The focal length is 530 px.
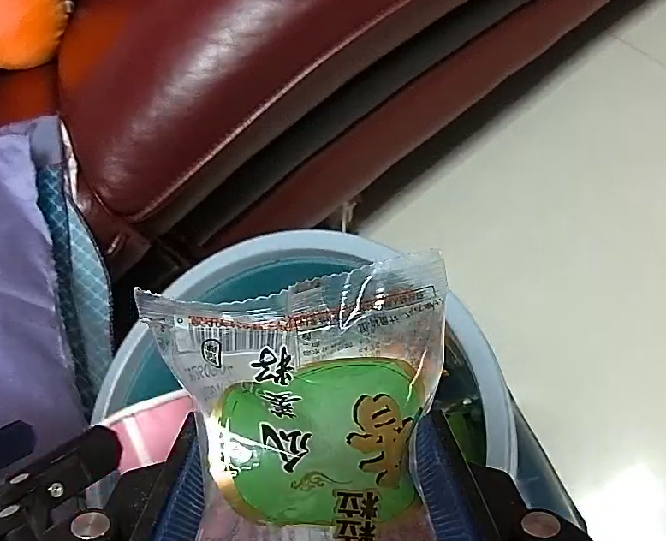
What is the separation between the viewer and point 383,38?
49.6cm

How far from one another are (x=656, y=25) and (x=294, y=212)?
73.9cm

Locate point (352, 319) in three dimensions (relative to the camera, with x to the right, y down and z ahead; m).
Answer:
(0.005, 0.012, 0.126)

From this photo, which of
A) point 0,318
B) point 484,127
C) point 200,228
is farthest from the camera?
point 484,127

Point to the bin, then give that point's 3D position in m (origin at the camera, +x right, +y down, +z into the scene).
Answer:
(493,427), at (0.063, 0.061, 0.194)

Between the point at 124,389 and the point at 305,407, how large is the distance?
0.206m

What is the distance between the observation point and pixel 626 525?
468mm

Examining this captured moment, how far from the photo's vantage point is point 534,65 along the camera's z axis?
2.628 feet

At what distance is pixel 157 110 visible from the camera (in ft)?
1.500

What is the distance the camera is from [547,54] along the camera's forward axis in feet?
2.627

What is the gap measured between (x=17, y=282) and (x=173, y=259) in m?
0.244

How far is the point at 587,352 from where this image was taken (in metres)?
0.576

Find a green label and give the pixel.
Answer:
(312, 443)

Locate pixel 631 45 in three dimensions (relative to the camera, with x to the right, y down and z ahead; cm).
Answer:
(51.5, -39.1, 74.4)

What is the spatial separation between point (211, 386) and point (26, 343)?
0.257 m

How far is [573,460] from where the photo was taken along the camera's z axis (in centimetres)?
52.7

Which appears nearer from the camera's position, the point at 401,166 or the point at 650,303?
the point at 650,303

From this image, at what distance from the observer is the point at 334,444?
4.37 inches
